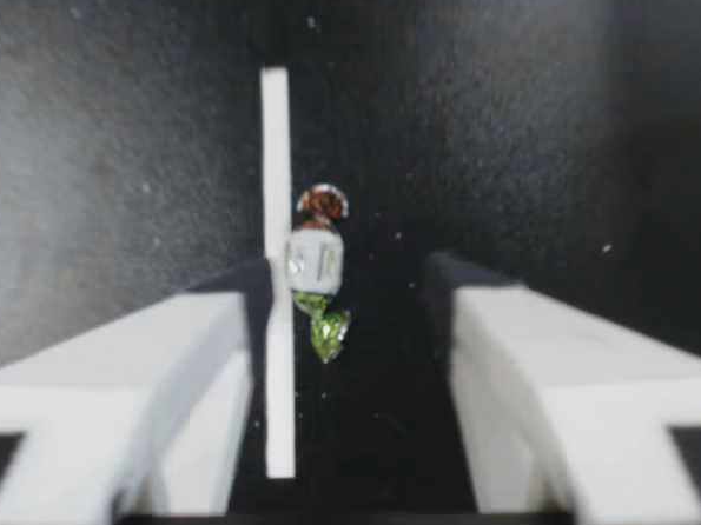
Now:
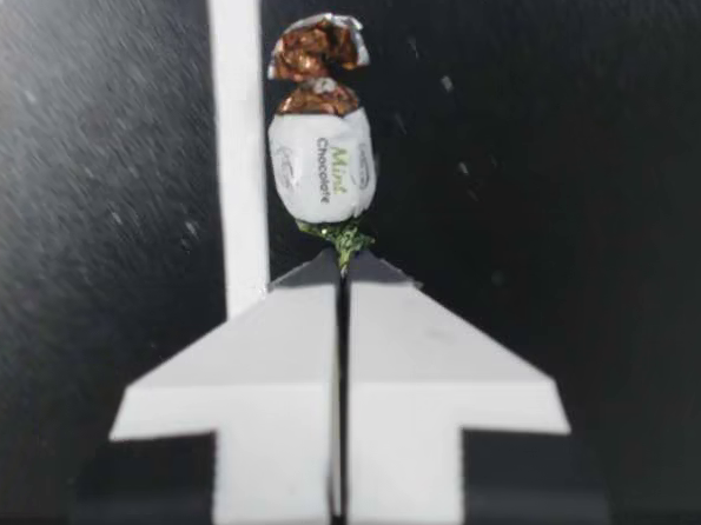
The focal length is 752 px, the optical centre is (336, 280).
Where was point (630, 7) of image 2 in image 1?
[497, 183]
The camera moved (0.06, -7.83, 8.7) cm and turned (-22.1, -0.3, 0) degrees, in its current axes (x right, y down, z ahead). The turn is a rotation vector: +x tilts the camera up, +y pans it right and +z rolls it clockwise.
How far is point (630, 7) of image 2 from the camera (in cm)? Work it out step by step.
In image 1: (497, 183)
Lens distortion: small
With the camera's turn undone = (497, 183) rotated by (22.1, 0.3, 0) degrees = (524, -145)
Shift in y = -145 - 7 = -152 px
Pixels from centre = -145 - 280 = -425 px
Depth = (focal length * move down - pixels from centre * move ahead) / shift = (752 * (-7.83) - (-425) * 8.7) / (-152) = (-5888.16 - (-3697.5)) / (-152) = -2190.66 / (-152) = 14.4 cm
